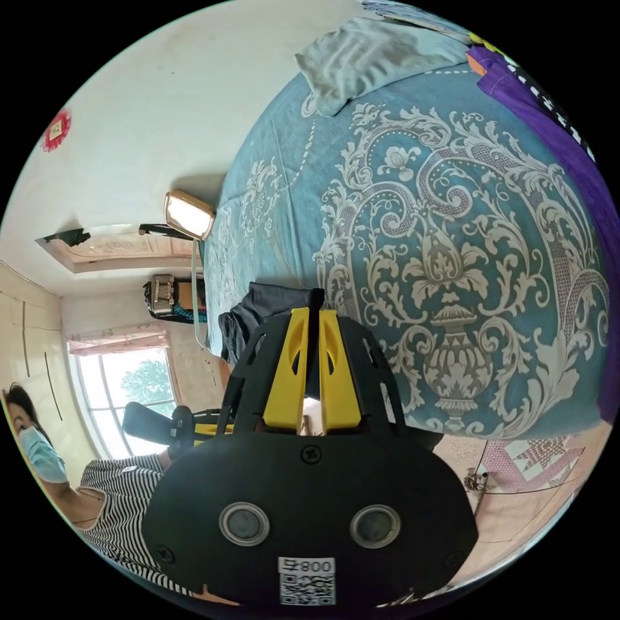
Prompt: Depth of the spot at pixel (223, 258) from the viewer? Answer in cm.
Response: 88.1

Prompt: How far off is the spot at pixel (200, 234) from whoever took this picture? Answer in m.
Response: 1.252

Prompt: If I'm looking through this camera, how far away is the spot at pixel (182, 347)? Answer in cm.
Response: 305.8

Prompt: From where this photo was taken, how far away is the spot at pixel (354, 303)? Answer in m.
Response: 0.272

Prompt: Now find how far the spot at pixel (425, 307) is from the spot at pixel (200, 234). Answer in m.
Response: 1.645

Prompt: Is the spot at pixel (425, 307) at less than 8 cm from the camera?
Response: No

